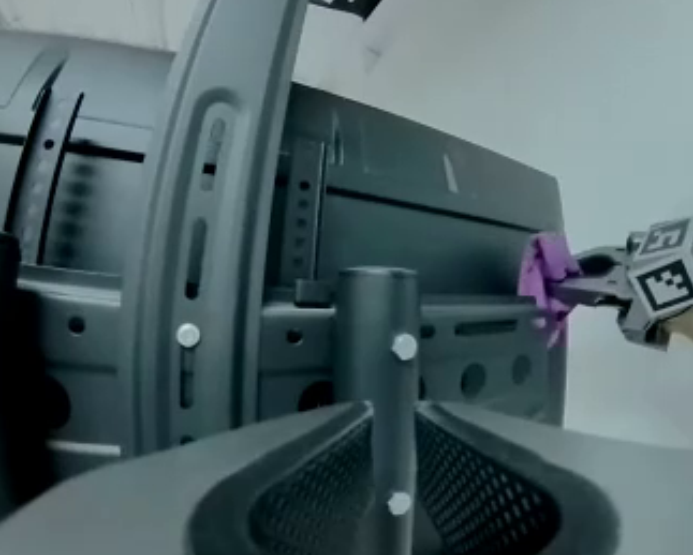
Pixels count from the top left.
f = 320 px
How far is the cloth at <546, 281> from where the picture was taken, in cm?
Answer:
35.3
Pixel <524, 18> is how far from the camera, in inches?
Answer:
28.6
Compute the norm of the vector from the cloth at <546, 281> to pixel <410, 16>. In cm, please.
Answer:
176.3
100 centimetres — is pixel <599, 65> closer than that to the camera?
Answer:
Yes
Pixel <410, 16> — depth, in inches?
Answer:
54.4
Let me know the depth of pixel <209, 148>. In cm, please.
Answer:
18.5
